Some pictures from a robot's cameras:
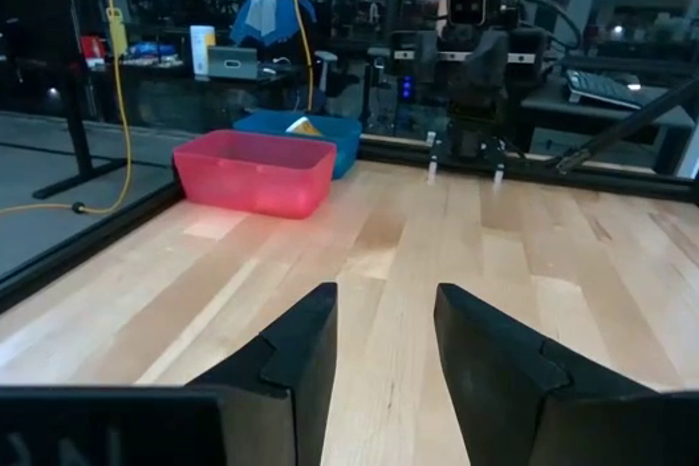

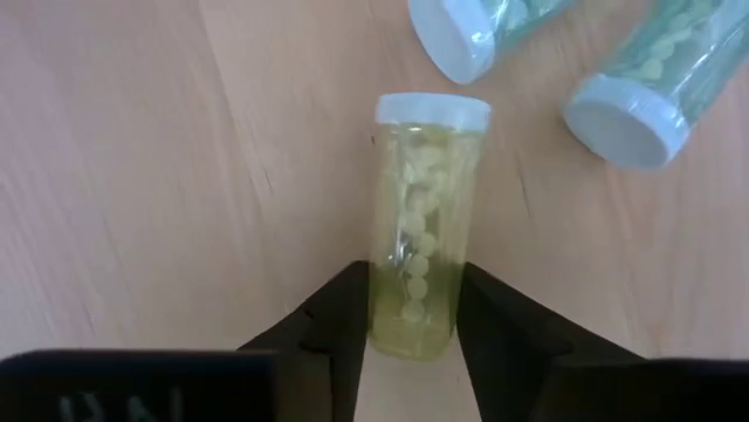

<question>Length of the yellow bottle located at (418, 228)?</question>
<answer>~2.5 inches</answer>
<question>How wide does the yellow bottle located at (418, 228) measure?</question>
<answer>~0.9 inches</answer>
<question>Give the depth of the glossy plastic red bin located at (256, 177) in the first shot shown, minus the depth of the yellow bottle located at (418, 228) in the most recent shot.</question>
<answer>16.6 inches</answer>
